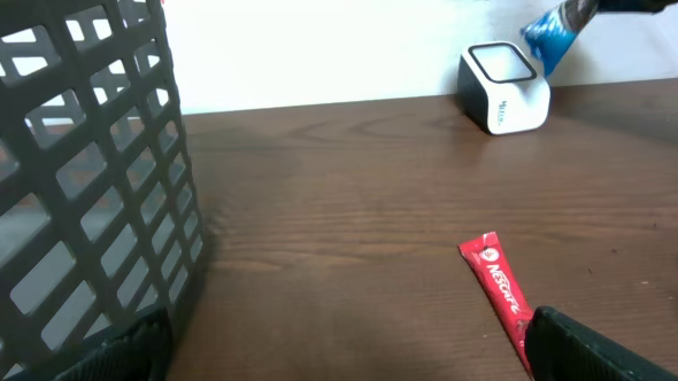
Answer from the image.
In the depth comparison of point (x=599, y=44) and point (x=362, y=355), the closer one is point (x=362, y=355).
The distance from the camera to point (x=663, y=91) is 58.2 cm.
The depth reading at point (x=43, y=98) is 13.0 cm.
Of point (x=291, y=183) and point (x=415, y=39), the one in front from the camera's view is point (x=291, y=183).
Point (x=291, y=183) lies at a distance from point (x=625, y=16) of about 56.2 cm.
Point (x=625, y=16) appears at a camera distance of 55.0 cm.
